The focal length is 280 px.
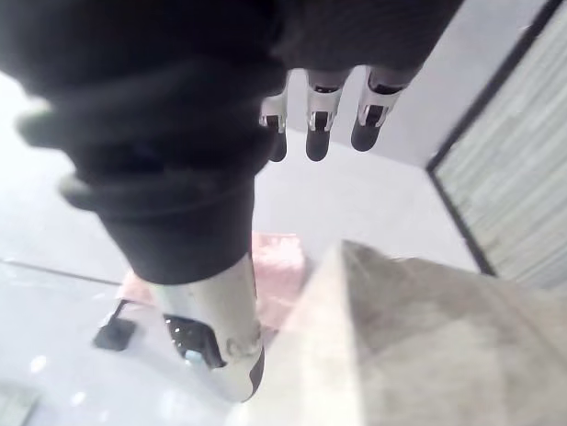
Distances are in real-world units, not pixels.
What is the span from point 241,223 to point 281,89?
0.031 meters

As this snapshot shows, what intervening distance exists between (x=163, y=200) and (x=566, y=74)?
4.174 feet

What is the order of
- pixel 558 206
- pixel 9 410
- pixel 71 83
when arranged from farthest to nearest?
pixel 558 206
pixel 9 410
pixel 71 83

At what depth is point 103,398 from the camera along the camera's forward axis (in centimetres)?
47.1

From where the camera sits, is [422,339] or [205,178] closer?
[205,178]

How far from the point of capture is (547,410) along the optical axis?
128 millimetres

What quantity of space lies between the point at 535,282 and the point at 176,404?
39.68 inches

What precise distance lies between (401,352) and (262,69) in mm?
150

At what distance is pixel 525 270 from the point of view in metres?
0.868

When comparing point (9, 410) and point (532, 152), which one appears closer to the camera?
point (9, 410)

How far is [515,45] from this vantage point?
3.147 feet

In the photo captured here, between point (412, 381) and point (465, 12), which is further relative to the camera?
point (465, 12)

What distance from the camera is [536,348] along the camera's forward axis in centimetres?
14.6

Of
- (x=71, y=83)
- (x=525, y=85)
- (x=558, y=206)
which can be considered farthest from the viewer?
(x=525, y=85)

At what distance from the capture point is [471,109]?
1089 mm

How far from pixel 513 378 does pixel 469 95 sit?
1.200m

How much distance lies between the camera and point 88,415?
44.8cm

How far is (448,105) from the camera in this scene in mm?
1084

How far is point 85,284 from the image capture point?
640 millimetres

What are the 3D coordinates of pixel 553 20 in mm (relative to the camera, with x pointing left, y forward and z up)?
(-859, 901, 611)

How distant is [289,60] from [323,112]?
0.369 feet

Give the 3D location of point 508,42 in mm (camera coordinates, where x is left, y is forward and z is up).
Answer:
(-746, 956, 563)

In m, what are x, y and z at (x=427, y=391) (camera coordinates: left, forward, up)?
(-0.067, 0.127, -0.083)
